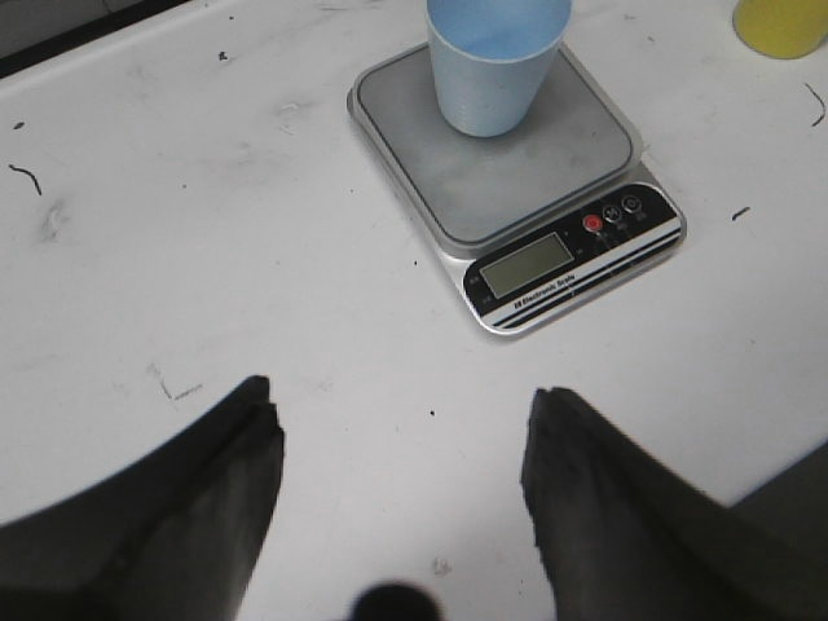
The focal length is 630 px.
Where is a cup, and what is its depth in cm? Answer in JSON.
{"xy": [493, 48], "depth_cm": 35.8}
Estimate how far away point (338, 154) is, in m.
0.434
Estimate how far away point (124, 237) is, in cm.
41.1
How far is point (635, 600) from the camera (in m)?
0.079
